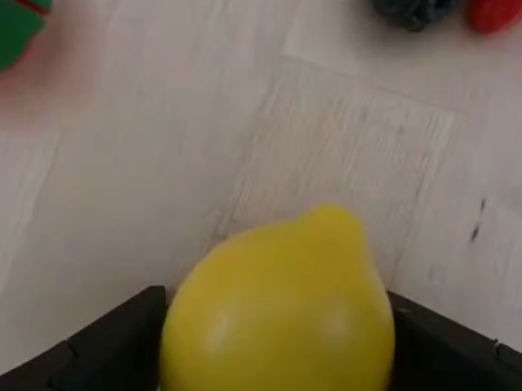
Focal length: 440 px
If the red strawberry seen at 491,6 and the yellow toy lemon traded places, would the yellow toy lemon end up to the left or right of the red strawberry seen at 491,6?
right
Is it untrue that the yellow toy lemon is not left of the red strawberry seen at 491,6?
yes
